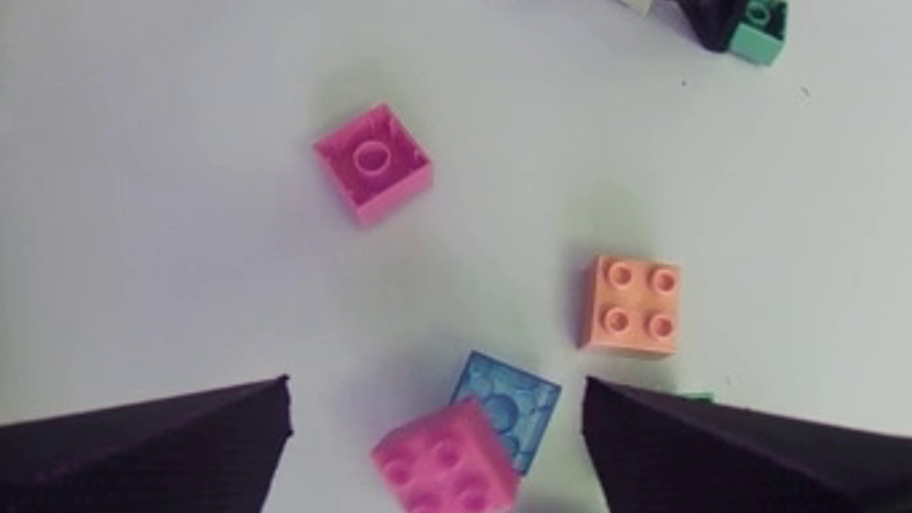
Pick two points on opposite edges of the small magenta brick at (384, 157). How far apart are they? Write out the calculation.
Physical span: about 3.3 cm
Opposite edges: (336, 189), (412, 139)
Apparent span = sqrt((412 - 336)^2 + (189 - 139)^2) = 91 px
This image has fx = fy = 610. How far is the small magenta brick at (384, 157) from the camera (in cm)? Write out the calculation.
Distance = focal length * physical span / apparent span = 610 * 3.3 / 91 = 22.1 cm
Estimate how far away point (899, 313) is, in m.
0.217
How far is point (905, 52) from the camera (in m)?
0.269
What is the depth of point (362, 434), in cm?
20.2
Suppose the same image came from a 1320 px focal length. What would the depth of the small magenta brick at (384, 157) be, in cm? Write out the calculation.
Distance = focal length * physical span / apparent span = 1320 * 3.3 / 91 = 47.9 cm
